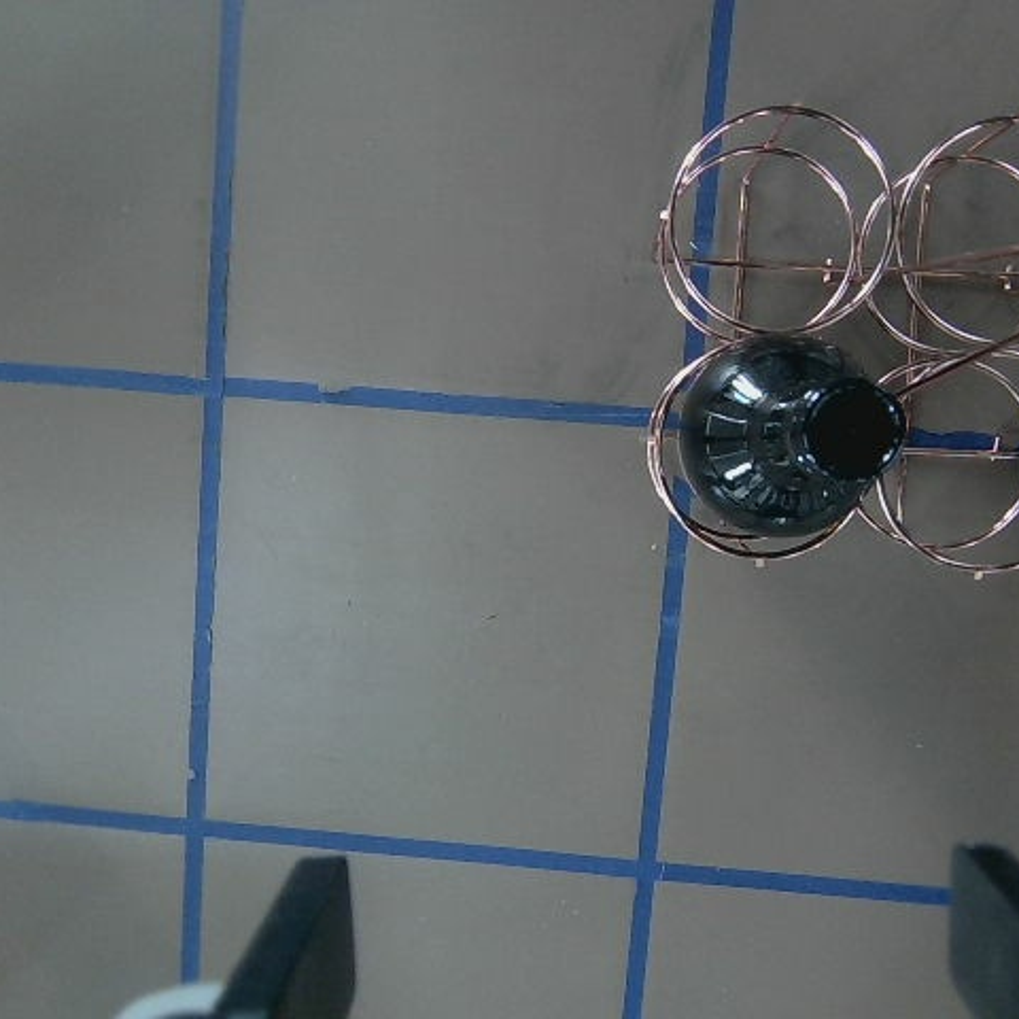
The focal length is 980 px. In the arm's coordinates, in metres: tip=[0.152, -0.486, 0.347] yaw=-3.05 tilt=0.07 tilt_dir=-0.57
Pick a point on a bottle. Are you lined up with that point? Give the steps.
Bottle: pixel (786, 429)
Going straight down, the gripper lands at: (635, 588)
Offset right in the image ≈ 0.039 m
Offset up in the image ≈ 0.074 m
Image right, in the arm's axes = (cos(yaw), sin(yaw)) = (cos(-3.05), sin(-3.05)) = (-0.996, -0.091)
Image up, in the arm's axes = (-sin(yaw), cos(yaw)) = (0.091, -0.996)
Move = offset right × image right + offset up × image up = 0.039 × (-0.996, -0.091) + 0.074 × (0.091, -0.996) = (-0.032, -0.077) m
Target = tip + move = (0.152, -0.486) + (-0.032, -0.077) = (0.120, -0.563) m
Distance to move = √((-0.032)² + (-0.077)²) = 0.083 m
Lined up (within 0.02 m)? 0.083 ≥ 0.02, so no
